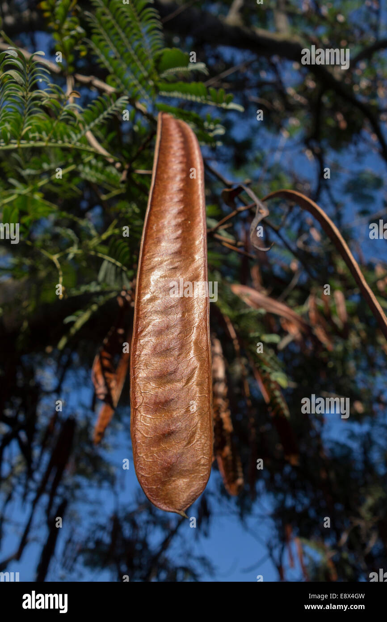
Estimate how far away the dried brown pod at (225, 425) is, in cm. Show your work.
Opposite edges: (211, 336), (236, 495)
True span ≈ 6.3 cm
Span in pixels = √((236 − 211)² + (495 − 336)²) = 161 px
Focal length ≈ 990 px
Distance from the camera = focal length × true span ÷ span in pixels = 990 × 6.3 ÷ 161 = 38.7 cm
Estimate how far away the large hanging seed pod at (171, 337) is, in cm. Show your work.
Opposite edges: (171, 115), (171, 512)
True span ≈ 10.3 cm
Span in pixels = 512 − 115 = 397 px
Distance from the camera = focal length × true span ÷ span in pixels = 990 × 10.3 ÷ 397 = 25.7 cm
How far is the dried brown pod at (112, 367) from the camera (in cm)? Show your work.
Opposite edges: (132, 291), (93, 440)
True span ≈ 5.9 cm
Span in pixels = √((132 − 93)² + (440 − 291)²) = 154 px
Distance from the camera = focal length × true span ÷ span in pixels = 990 × 5.9 ÷ 154 = 37.9 cm
